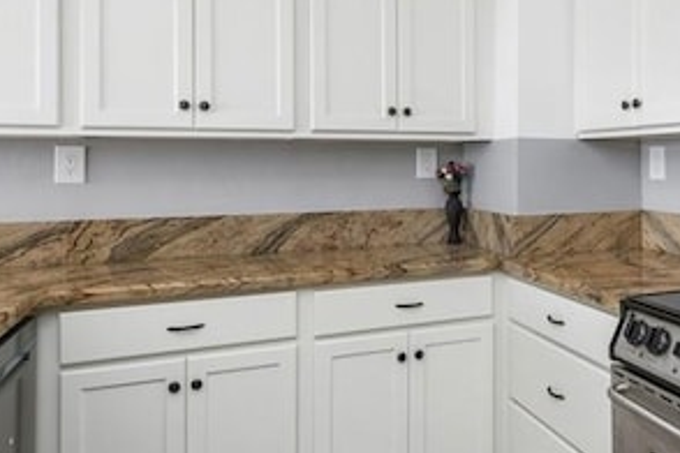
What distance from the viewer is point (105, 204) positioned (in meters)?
2.66

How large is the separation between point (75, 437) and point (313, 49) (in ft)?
4.59

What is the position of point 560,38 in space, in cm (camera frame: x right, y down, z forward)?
(87, -74, 245)

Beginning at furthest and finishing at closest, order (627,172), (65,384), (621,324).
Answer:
(627,172) → (65,384) → (621,324)

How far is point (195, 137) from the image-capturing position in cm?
244

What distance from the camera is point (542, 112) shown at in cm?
246

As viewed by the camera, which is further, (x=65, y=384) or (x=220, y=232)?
(x=220, y=232)

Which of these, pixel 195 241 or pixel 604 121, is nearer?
pixel 604 121

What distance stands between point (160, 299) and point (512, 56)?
1.48 m

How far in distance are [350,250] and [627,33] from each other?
1.38 metres

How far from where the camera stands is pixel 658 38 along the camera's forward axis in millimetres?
1902

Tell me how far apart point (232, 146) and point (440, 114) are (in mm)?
822

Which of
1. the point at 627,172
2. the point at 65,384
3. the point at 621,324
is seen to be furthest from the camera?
the point at 627,172

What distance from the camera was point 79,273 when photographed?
8.00 ft

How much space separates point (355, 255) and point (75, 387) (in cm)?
98

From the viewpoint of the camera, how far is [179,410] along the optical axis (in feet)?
7.34

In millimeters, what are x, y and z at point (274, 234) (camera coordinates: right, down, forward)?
(-236, 16, 2778)

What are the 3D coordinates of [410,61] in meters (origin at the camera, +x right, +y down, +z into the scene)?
(0.28, -0.64, 2.52)

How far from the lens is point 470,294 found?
7.89ft

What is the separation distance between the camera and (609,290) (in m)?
1.83

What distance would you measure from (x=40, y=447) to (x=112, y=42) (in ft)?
3.99

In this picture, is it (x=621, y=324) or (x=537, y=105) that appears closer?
(x=621, y=324)

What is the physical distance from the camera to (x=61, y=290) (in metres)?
2.17
